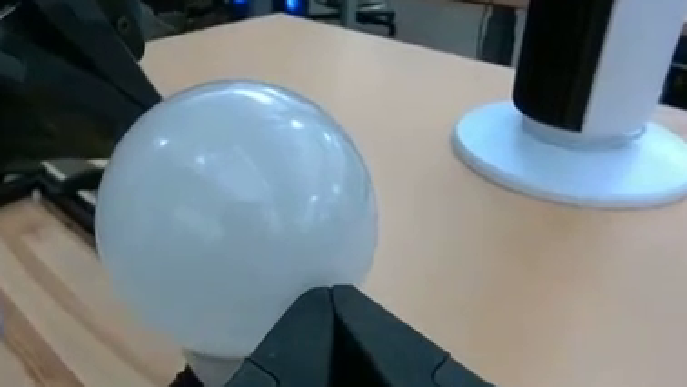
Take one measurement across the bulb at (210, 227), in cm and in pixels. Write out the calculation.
Real size ≈ 6.2 cm
Endpoints: (120, 295), (342, 131)
Apparent size = √((342 - 120)² + (295 - 131)²) = 276 px
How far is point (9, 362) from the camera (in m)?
0.467
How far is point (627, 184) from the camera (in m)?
0.668
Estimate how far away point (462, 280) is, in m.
0.553
